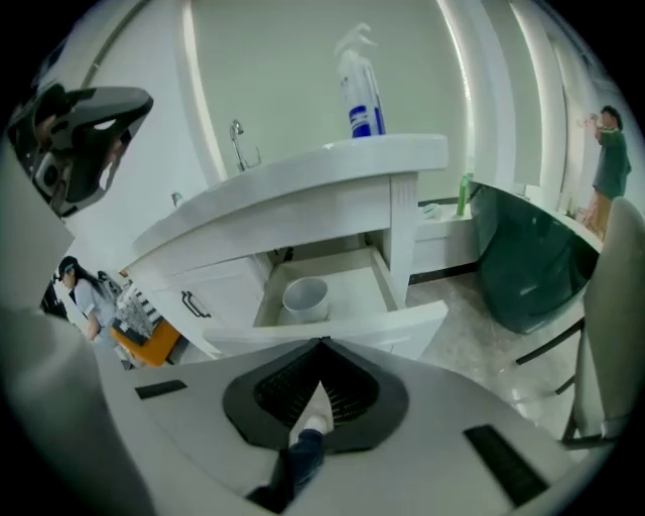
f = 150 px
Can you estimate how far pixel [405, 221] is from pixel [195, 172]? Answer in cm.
94.4cm.
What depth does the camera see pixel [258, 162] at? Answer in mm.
525mm.
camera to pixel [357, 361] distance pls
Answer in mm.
72mm.
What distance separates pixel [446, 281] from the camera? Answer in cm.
90.9cm.
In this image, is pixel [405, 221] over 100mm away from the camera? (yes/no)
Yes.
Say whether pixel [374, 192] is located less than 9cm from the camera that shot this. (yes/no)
No.
